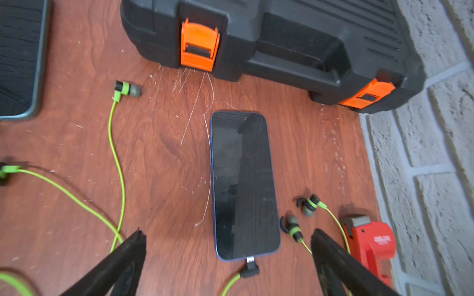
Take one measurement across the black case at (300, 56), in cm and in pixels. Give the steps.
Real span ≈ 33.6 cm
Endpoints: (142, 56), (419, 56)
Span in the image = 419 - 142 = 277 px
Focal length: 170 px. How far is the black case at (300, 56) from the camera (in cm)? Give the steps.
Depth = focal length × real span / span in the image = 170 × 33.6 / 277 = 20.6 cm
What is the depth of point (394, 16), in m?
0.226
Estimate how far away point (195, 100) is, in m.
0.197
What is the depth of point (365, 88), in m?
0.202
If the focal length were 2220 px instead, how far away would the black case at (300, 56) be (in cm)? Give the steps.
Depth = focal length × real span / span in the image = 2220 × 33.6 / 277 = 269.3 cm
